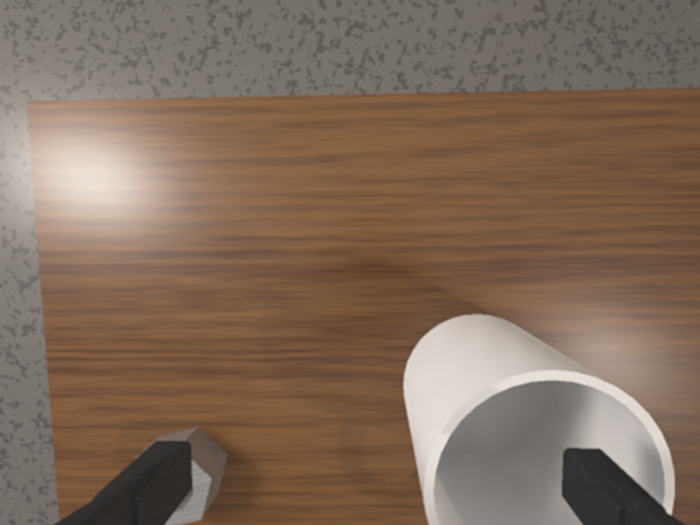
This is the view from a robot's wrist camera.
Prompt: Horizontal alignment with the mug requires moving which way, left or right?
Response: Right.

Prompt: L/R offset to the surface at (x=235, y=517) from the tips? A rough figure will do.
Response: Left by 77 mm.

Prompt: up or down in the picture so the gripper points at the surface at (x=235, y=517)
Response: Down.

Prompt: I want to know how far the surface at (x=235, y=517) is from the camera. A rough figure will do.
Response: 207 mm.

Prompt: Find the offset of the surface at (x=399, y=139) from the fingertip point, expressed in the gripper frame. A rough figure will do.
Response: Right by 12 mm, up by 114 mm, forward by 95 mm.

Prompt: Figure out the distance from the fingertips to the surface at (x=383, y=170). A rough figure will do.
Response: 137 mm.

